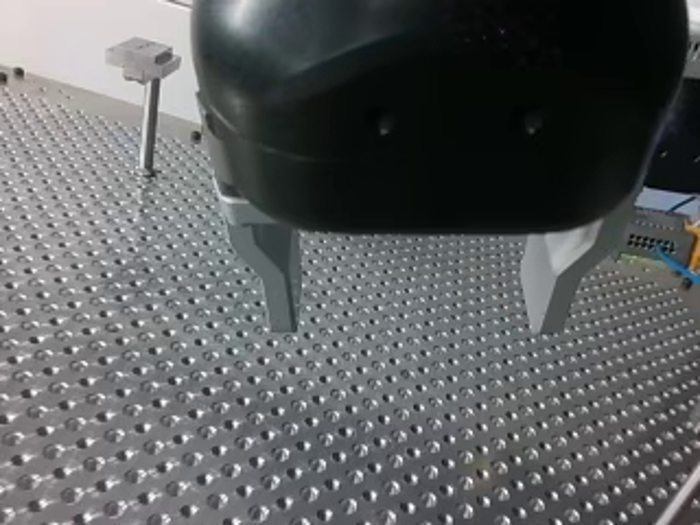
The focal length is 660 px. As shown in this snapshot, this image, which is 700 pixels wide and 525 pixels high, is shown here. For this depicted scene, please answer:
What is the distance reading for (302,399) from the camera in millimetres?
386

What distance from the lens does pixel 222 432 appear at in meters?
0.349

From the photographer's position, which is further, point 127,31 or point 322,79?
point 127,31

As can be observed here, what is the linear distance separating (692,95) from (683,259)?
116 millimetres

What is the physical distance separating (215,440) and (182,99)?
3.104 ft

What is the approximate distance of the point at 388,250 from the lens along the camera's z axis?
581 millimetres

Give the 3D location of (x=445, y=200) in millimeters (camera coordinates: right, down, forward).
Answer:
(12, -8, 86)

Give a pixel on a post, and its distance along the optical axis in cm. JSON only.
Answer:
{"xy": [152, 121], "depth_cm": 57.1}

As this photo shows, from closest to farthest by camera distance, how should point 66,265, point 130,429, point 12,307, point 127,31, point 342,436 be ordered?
point 130,429 < point 342,436 < point 12,307 < point 66,265 < point 127,31

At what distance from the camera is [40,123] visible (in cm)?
63.0

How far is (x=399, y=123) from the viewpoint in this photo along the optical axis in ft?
0.256

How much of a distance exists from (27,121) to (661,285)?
2.068ft

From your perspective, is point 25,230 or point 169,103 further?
point 169,103

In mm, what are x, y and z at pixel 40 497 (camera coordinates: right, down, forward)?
(-134, 102, 290)

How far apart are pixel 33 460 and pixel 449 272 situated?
1.190 feet

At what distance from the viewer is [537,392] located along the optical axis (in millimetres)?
447

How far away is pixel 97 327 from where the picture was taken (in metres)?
0.398

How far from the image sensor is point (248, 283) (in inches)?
18.87
